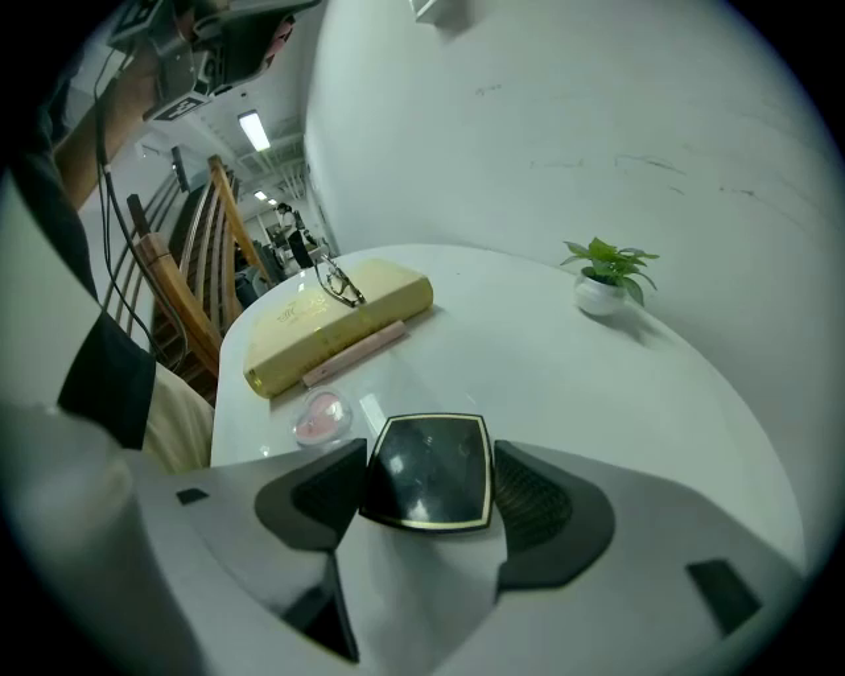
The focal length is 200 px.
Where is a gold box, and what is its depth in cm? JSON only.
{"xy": [338, 324], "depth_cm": 20.1}
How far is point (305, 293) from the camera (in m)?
0.275
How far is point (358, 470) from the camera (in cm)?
8.4
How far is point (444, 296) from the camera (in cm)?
28.2
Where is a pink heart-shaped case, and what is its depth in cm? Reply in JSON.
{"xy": [321, 419], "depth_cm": 16.3}
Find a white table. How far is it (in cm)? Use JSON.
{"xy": [530, 370], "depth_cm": 16.2}
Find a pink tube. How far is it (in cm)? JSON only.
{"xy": [355, 355], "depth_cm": 20.9}
